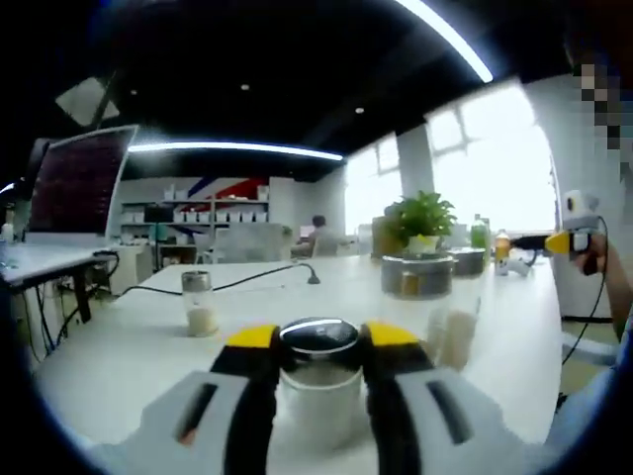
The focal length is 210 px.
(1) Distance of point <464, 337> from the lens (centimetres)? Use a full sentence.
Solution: In camera coordinates, point <464, 337> has a depth of 14.9 centimetres.
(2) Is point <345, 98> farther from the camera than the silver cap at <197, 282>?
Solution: yes
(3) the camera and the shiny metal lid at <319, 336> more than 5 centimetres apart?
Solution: yes
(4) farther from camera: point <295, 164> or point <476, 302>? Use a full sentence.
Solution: Between point <295, 164> and point <476, 302>, the greater distance from the camera belongs to point <295, 164>.
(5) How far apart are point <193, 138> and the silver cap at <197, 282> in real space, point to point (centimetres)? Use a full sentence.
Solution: The vector from point <193, 138> to the silver cap at <197, 282> has a length of 401.3 centimetres.
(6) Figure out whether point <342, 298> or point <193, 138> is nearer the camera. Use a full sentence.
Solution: Of point <193, 138> and point <342, 298>, nearest the camera position is point <342, 298>.
